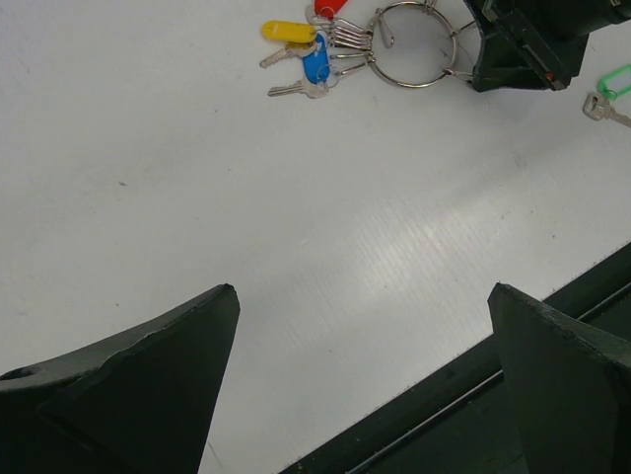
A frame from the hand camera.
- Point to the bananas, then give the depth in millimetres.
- not in the image
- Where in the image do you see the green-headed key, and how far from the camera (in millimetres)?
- [621, 79], 396 millimetres
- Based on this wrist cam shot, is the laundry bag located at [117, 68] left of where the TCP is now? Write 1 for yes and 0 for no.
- not found
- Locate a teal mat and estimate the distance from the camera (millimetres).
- can't see any teal mat
